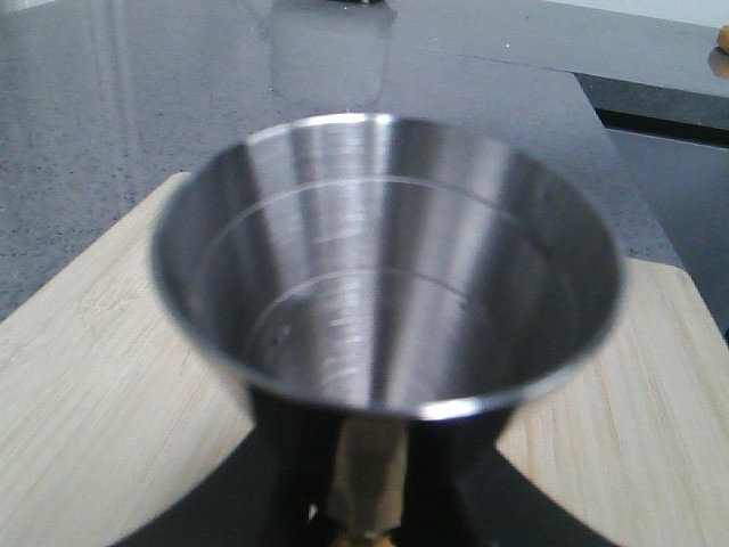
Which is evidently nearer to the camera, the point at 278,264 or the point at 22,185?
the point at 278,264

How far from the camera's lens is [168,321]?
21.4cm

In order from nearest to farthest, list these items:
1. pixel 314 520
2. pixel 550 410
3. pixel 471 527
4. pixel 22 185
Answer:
pixel 471 527 < pixel 314 520 < pixel 550 410 < pixel 22 185

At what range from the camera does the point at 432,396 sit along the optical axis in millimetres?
118

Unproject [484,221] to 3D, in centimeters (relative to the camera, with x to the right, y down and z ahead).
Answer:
(2.2, -0.5, 10.2)

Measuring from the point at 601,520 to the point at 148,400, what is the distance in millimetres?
143

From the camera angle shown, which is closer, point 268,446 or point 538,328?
point 268,446

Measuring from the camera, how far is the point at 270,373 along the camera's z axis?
0.355 feet

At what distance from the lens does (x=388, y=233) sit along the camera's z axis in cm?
11.2

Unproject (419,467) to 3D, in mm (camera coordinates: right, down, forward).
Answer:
(6, 25, 64)

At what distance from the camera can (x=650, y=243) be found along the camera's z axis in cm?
35.2

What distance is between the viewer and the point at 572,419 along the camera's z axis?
197mm

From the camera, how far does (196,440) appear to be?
17.2 cm

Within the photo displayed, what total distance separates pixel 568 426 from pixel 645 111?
0.631 meters

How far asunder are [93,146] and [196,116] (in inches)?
3.38

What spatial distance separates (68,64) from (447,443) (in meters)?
0.539

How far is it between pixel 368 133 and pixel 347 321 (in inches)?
1.64

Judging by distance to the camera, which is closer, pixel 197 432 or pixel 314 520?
pixel 314 520

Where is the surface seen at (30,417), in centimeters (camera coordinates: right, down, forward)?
(-10.1, 5.0, 17.1)

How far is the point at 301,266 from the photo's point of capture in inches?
4.35

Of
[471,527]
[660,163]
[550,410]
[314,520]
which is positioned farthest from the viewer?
[660,163]

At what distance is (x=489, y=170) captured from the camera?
0.322 feet
